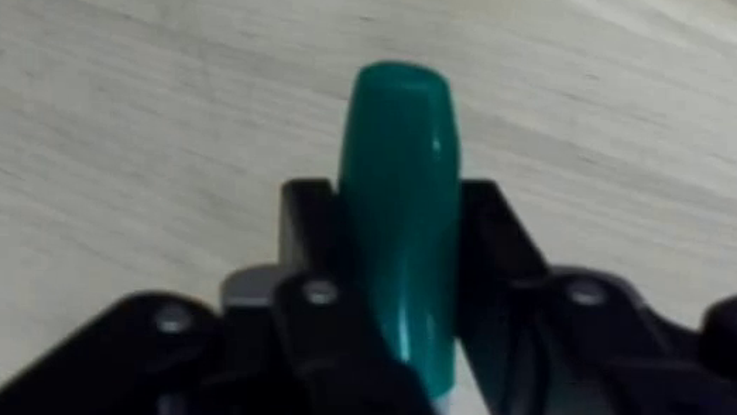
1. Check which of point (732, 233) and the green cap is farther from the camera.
Seen from the camera, of point (732, 233) and the green cap the further one is point (732, 233).
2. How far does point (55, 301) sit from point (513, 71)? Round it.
The direct distance between point (513, 71) and point (55, 301) works out to 17 cm.
